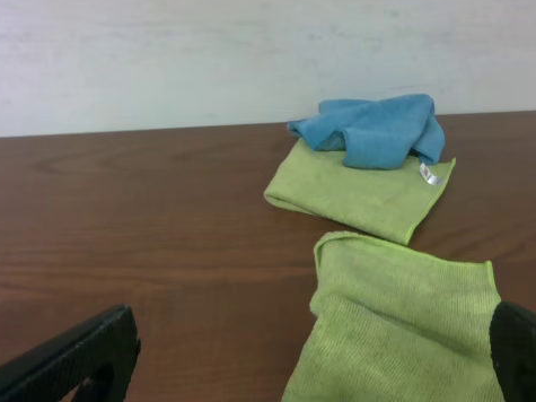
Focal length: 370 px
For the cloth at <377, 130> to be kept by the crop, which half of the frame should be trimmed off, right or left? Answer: left
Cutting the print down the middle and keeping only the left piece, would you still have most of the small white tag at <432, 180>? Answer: no
